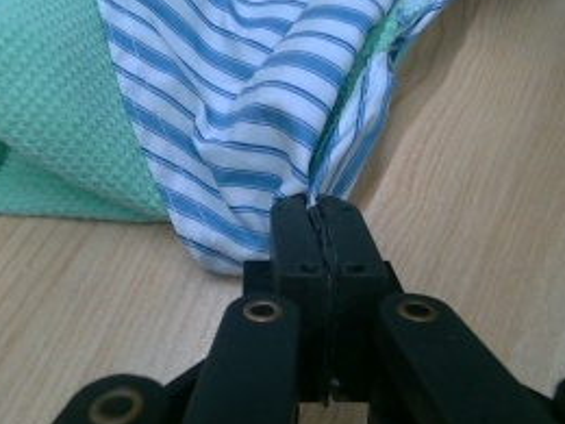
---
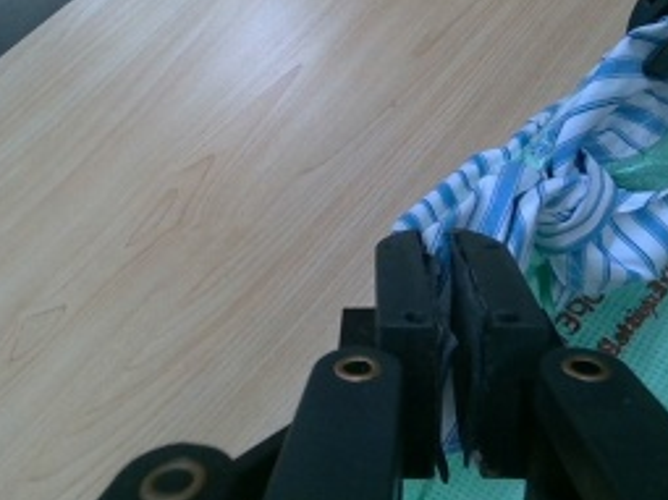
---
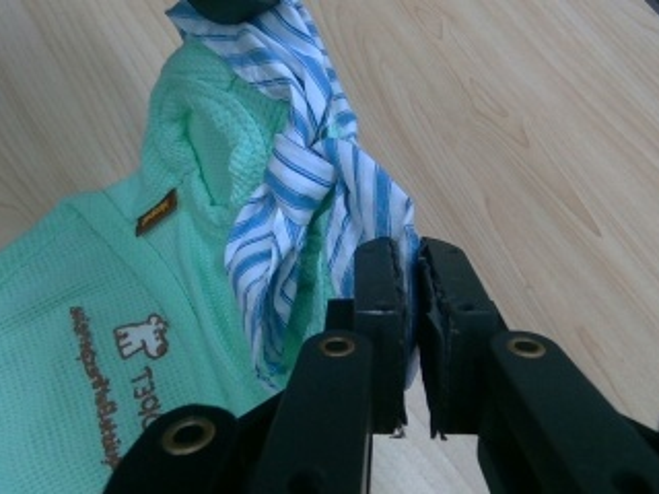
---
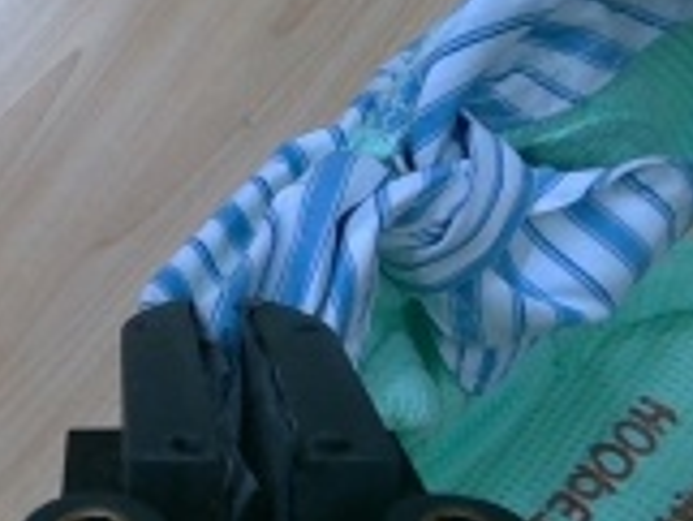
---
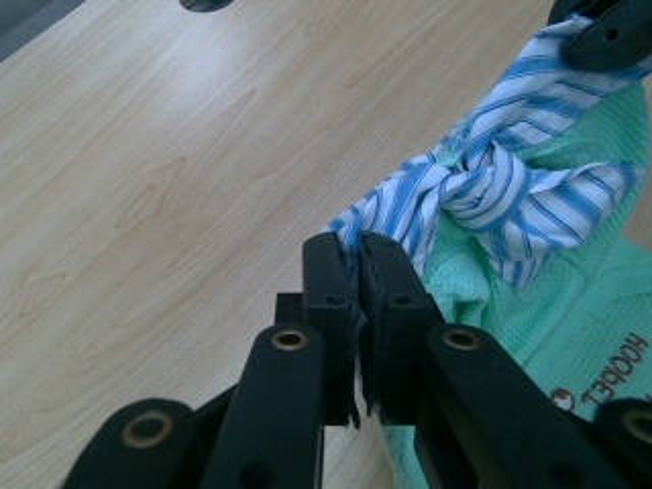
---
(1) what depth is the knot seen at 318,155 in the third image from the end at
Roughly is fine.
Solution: ~11 cm
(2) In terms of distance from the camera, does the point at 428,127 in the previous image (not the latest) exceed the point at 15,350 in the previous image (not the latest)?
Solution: no
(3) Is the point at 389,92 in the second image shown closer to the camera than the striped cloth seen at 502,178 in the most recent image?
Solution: no
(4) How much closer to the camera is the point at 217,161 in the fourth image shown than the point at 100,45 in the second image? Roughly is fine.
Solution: 9 cm
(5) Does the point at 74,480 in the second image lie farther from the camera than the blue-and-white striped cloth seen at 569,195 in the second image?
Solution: yes
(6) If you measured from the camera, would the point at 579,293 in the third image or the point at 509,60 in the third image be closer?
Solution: the point at 579,293 in the third image
